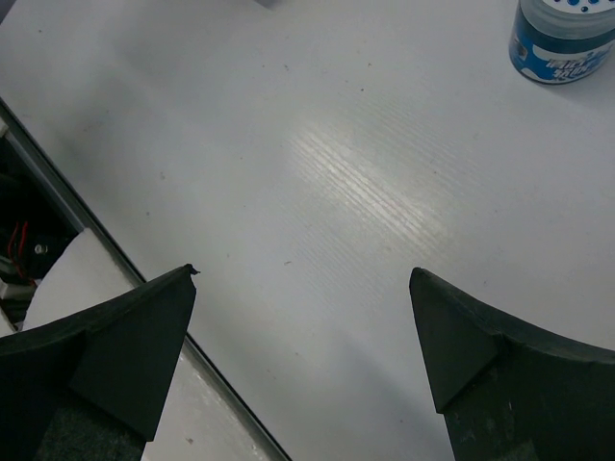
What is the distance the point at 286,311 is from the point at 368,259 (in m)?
0.079

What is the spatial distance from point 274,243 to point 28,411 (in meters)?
0.254

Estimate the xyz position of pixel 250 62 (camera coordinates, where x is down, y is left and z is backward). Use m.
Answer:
(-0.160, 0.054, -0.357)

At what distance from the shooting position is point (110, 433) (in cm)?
9.2

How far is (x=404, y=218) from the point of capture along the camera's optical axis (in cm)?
28.3

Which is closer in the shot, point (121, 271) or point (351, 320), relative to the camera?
point (351, 320)

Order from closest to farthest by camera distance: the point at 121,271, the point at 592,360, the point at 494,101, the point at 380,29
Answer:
the point at 592,360
the point at 494,101
the point at 380,29
the point at 121,271

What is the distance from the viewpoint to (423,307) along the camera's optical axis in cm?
12.9

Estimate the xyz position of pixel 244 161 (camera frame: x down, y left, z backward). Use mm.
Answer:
(-63, 56, -342)

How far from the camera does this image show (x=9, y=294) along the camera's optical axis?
1.428 ft

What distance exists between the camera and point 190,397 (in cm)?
32.1

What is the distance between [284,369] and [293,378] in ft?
0.033

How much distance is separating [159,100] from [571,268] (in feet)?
1.289

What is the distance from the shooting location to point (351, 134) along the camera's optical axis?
12.15 inches

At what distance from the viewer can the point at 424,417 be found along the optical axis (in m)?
0.257

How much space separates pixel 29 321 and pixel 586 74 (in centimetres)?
55.2

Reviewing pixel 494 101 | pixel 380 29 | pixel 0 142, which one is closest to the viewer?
pixel 494 101

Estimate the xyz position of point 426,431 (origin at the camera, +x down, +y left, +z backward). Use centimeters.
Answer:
(13.8, -8.2, -25.5)

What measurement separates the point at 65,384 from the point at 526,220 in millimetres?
268

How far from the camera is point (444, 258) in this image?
0.268 meters

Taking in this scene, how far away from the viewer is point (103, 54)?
17.13 inches

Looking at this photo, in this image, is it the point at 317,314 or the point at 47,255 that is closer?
the point at 317,314

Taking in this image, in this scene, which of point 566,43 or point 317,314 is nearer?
point 566,43
